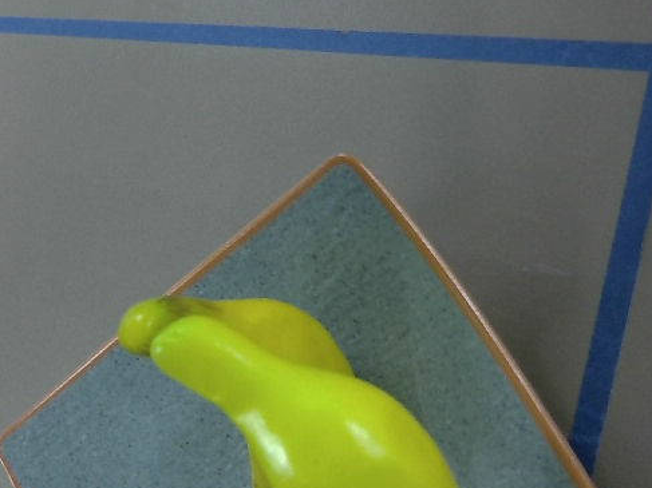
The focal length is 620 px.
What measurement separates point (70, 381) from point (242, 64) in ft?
0.54

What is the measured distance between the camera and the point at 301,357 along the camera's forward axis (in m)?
0.18

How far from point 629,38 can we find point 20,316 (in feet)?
1.14

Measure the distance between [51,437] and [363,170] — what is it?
0.18 m

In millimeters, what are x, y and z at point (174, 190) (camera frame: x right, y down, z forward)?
(-77, -27, 323)

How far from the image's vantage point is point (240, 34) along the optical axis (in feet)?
1.01

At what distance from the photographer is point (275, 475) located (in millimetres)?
138

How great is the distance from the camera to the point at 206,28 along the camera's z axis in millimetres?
320

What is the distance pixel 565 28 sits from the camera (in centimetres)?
23.2

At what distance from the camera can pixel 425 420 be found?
20.5 cm

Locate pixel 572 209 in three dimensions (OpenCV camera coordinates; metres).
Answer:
(0.091, -0.013, 0.226)

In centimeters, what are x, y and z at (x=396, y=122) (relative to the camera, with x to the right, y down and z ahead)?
(3.0, -5.2, 26.4)

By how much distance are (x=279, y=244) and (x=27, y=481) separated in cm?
15.4

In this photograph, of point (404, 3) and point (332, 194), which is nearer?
point (332, 194)

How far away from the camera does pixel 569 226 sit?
226 mm

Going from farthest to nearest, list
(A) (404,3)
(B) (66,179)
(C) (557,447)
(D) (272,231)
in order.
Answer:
1. (B) (66,179)
2. (A) (404,3)
3. (D) (272,231)
4. (C) (557,447)

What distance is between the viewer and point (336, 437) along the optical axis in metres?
0.13

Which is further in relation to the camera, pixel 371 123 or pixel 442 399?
pixel 371 123

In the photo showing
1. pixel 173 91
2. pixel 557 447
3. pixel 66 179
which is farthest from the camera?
pixel 66 179

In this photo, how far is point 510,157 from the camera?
0.24 m

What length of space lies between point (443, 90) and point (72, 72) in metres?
0.23

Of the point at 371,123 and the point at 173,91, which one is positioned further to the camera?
the point at 173,91

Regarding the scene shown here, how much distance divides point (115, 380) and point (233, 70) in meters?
0.16
